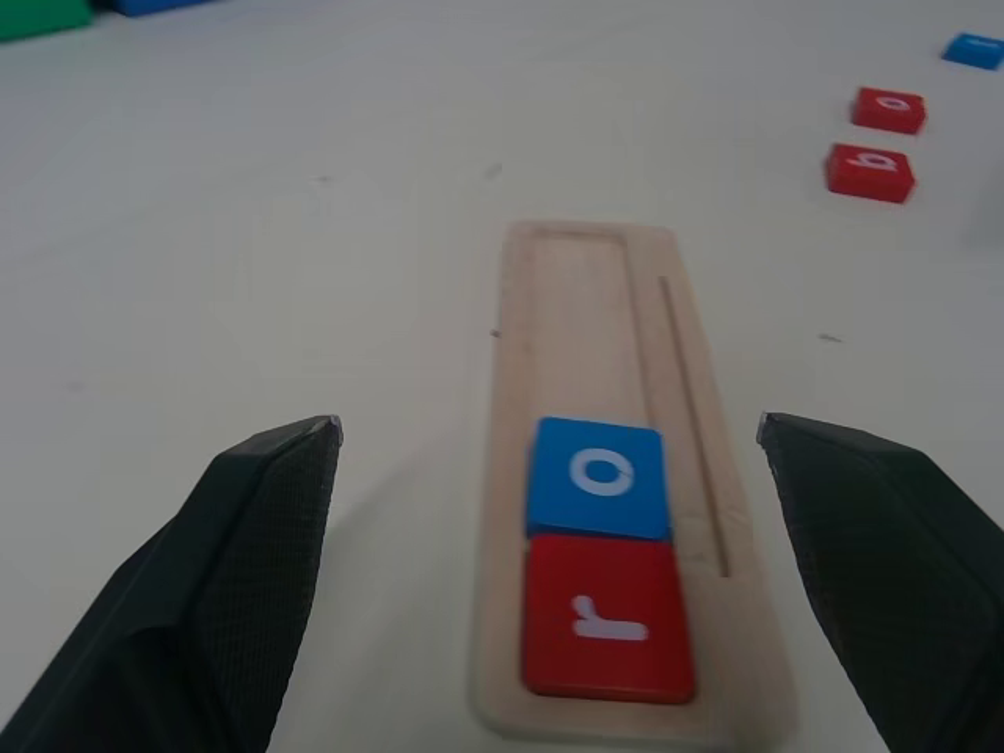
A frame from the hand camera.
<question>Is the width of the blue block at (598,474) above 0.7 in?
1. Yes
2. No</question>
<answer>1</answer>
